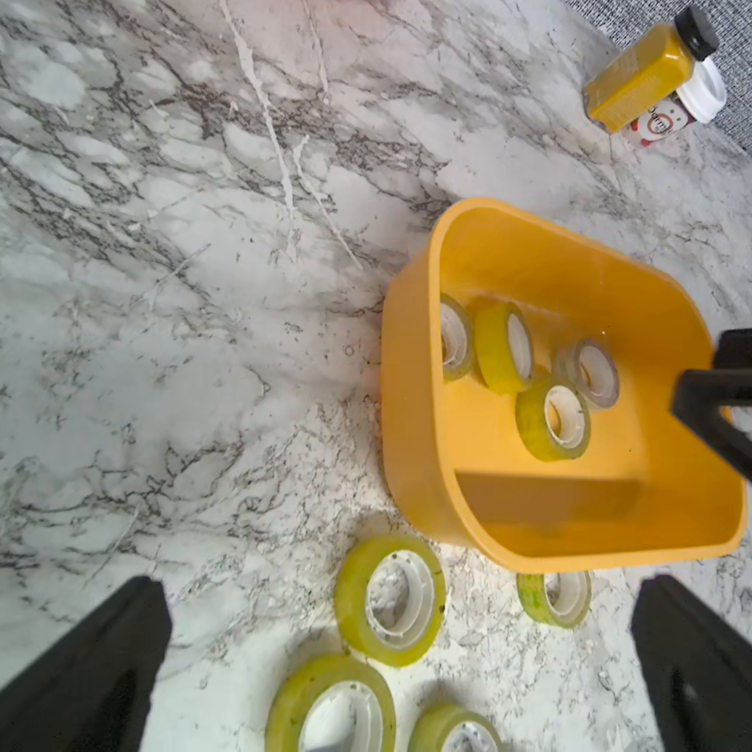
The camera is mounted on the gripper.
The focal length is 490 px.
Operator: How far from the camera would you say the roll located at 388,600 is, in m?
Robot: Looks like 0.220 m.
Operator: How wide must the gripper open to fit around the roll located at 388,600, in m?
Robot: Probably around 0.048 m.
